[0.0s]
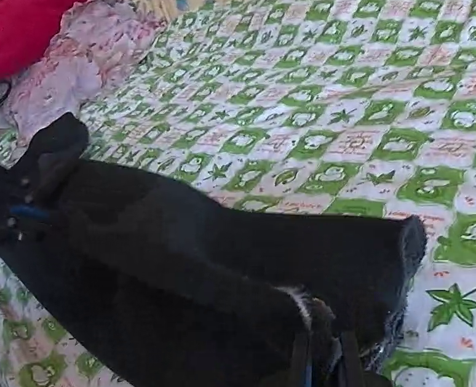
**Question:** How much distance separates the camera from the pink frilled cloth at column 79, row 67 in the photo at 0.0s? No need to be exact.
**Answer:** I'd say 0.77 metres.

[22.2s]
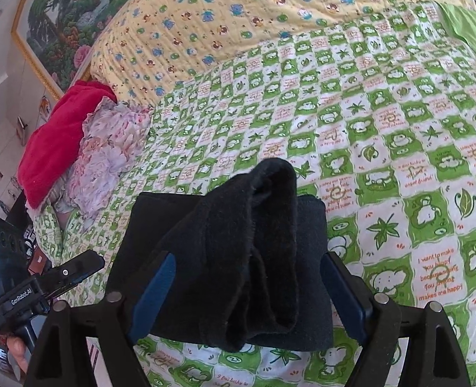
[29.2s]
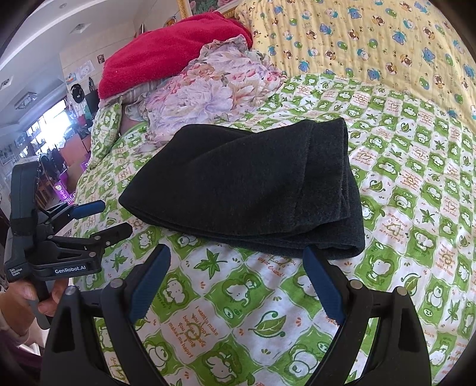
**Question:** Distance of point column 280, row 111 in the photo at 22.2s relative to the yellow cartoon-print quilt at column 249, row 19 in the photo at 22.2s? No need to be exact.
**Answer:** ~0.30 metres

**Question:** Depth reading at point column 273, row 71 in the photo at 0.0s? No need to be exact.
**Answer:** Approximately 0.51 metres.

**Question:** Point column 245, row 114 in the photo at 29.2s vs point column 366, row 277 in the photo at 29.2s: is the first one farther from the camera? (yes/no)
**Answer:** Yes.

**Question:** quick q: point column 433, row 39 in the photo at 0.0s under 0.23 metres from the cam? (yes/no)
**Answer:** No.

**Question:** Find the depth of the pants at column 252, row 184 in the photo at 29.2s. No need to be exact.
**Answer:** Approximately 0.14 metres.

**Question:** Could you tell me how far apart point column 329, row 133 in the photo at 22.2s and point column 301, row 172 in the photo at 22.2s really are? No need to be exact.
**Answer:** Around 0.07 metres, point to point.

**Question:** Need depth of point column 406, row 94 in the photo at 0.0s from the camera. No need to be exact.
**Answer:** The camera is 0.32 metres from point column 406, row 94 in the photo at 0.0s.

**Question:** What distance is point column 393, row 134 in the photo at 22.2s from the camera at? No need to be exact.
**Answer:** Its depth is about 0.18 metres.

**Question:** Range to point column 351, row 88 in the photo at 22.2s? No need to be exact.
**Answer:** Somewhere near 0.28 metres.

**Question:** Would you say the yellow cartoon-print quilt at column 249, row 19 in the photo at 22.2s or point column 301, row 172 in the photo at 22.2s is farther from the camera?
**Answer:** My answer is the yellow cartoon-print quilt at column 249, row 19 in the photo at 22.2s.

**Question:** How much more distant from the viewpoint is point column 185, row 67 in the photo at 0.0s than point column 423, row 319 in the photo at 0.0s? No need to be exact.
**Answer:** Around 0.48 metres, I think.

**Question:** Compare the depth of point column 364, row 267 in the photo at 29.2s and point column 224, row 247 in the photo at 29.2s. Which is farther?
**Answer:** I think point column 224, row 247 in the photo at 29.2s.

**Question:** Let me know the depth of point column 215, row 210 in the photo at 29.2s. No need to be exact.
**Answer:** 0.14 metres.

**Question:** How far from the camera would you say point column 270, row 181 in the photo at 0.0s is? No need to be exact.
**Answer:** Maybe 0.31 metres.

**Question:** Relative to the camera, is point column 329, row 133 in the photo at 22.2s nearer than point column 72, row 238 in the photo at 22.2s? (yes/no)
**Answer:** Yes.

